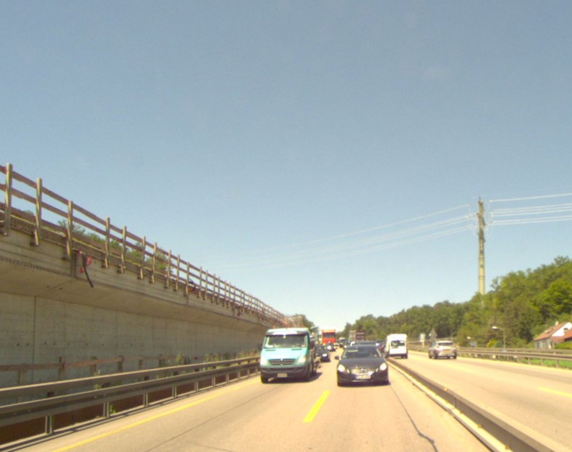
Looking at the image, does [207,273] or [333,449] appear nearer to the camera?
[333,449]

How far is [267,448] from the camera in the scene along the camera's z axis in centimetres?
730

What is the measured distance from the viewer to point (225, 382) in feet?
72.9

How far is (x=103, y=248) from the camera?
17.3m

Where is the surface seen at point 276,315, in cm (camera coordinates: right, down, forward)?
(-81, 989, 5388)

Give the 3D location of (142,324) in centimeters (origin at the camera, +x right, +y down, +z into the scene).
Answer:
(-618, 446, 2239)

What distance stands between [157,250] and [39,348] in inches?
281

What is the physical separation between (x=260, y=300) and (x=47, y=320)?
2787cm

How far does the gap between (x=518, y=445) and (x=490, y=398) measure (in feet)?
26.6

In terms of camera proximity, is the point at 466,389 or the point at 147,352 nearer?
the point at 466,389

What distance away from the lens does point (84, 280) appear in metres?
16.2

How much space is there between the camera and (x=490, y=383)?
623 inches

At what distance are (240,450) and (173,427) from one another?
298cm

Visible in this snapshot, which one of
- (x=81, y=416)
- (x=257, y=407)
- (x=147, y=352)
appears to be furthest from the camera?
(x=147, y=352)

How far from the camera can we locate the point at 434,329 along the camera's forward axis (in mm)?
58928

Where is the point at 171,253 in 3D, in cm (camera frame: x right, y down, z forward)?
(-484, 139, 2287)

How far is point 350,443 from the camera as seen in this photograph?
7251mm

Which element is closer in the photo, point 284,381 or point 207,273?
point 284,381

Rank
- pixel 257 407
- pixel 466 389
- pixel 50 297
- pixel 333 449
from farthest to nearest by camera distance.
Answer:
pixel 50 297, pixel 466 389, pixel 257 407, pixel 333 449

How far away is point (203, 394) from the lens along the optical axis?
1654 cm

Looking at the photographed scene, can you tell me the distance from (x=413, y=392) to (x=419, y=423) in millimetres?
5553

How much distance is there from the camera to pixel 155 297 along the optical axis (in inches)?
842

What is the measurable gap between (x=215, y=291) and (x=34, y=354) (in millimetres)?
14918
